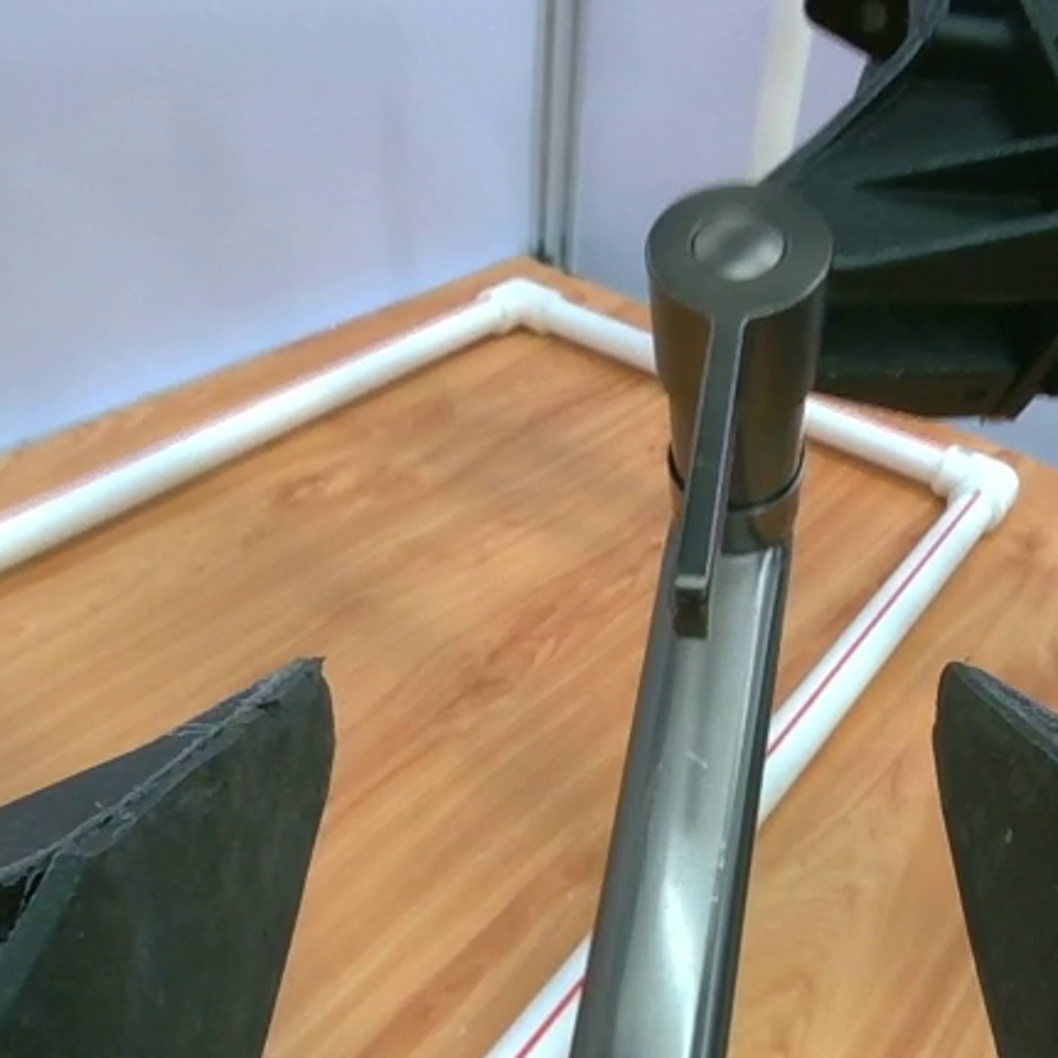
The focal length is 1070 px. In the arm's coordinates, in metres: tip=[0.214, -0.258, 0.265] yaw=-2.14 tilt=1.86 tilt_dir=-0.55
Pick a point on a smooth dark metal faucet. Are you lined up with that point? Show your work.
Smooth dark metal faucet: at (741, 244)
Going straight down, the gripper lands at: (612, 911)
Error right in the picture ≈ 0.014 m
Error up in the picture ≈ 0.055 m
Picture right, in the arm's axes = (cos(yaw), sin(yaw)) = (cos(-2.14), sin(-2.14)) = (-0.539, -0.842)
Picture up, in the arm's axes = (-sin(yaw), cos(yaw)) = (0.842, -0.539)
Move = error right × picture right + error up × picture up = 0.014 × (-0.539, -0.842) + 0.055 × (0.842, -0.539) = (0.039, -0.041) m
New position = tip + move = (0.214, -0.258) + (0.039, -0.041) = (0.253, -0.299) m
Length of the move = √(0.039² + (-0.041)²) = 0.057 m
Lined up (within 0.02 m)? 0.057 ≥ 0.02, so no
